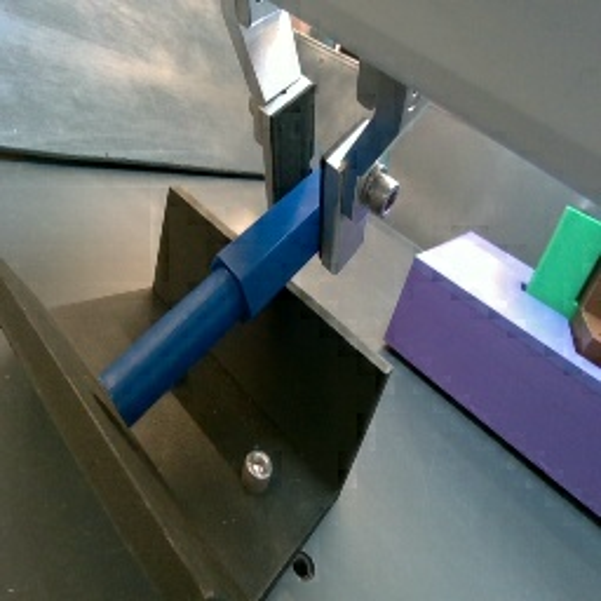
The camera is separated from the surface at (x=19, y=69) by 257 mm.
Relative to the camera, the surface at (x=177, y=280) sits at a depth of 177 mm.
The surface at (x=181, y=95) appears at a camera distance of 377 mm.
A string stretched from the surface at (x=315, y=383) to the surface at (x=336, y=414) would measure 11 mm.
